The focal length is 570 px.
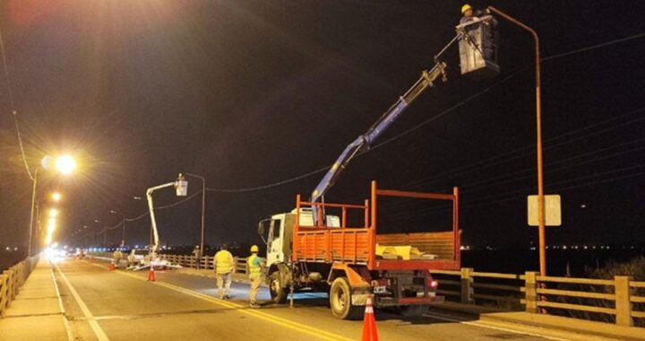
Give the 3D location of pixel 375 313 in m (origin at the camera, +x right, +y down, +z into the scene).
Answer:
(1.37, 3.66, 14.73)

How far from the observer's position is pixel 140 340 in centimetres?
1038

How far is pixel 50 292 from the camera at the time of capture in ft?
62.1

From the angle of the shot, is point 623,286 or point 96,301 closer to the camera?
point 623,286

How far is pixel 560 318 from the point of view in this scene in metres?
13.0

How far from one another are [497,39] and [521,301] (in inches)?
256

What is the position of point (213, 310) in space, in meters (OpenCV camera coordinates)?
(-2.83, 3.62, 14.92)

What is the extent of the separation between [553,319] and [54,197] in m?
18.9

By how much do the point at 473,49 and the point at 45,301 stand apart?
1332cm

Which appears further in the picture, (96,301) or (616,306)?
(96,301)

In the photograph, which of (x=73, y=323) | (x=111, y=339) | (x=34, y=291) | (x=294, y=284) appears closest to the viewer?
(x=111, y=339)

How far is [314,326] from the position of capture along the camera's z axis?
39.4 ft

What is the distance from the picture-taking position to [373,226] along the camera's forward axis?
12.7 m

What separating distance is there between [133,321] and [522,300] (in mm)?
9426

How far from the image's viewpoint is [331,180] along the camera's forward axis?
19438mm

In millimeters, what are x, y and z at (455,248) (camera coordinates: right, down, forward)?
(3212, 1871, 13875)

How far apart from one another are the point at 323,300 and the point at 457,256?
5817mm

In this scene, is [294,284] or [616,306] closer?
[616,306]

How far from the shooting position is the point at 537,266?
58375mm

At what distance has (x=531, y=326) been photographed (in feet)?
40.4

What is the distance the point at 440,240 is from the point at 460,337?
3.98 m

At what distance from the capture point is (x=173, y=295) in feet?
63.4

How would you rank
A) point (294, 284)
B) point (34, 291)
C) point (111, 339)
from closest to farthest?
1. point (111, 339)
2. point (294, 284)
3. point (34, 291)
